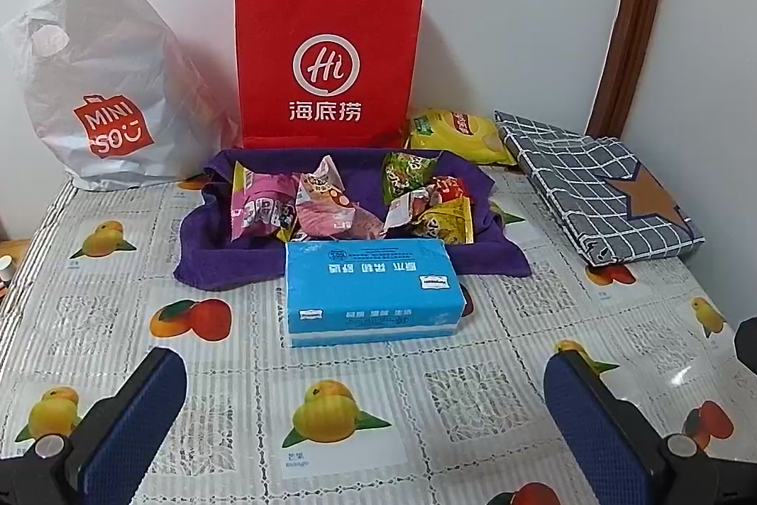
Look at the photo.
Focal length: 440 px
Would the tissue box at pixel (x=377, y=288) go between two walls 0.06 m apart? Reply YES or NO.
NO
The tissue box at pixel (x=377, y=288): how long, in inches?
5.9 in
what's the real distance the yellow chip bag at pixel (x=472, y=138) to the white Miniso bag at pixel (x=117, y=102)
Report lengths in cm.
50.7 cm
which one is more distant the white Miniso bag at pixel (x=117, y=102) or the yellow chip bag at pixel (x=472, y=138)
the yellow chip bag
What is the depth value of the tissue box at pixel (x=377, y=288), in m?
0.369 m
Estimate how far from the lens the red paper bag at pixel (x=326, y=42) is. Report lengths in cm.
50.0 cm
